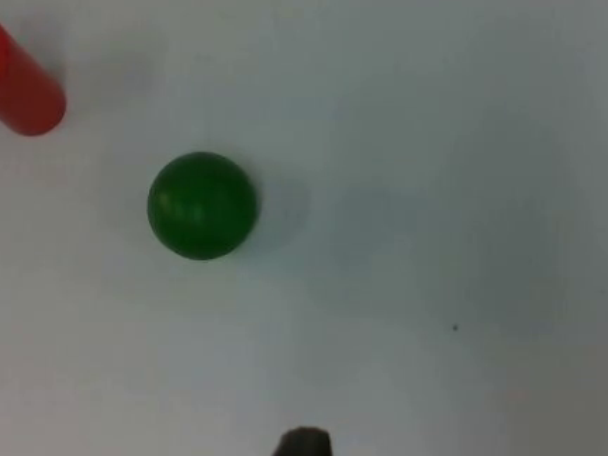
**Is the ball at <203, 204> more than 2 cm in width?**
yes

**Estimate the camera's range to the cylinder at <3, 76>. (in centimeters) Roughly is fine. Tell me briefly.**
The camera is separated from the cylinder at <3, 76> by 33 cm.

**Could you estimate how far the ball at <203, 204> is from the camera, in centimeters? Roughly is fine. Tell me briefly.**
The ball at <203, 204> lies at roughly 34 cm from the camera.

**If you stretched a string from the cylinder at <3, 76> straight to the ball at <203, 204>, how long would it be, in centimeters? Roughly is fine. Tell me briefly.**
As the crow flies, the cylinder at <3, 76> to the ball at <203, 204> is 9 cm.

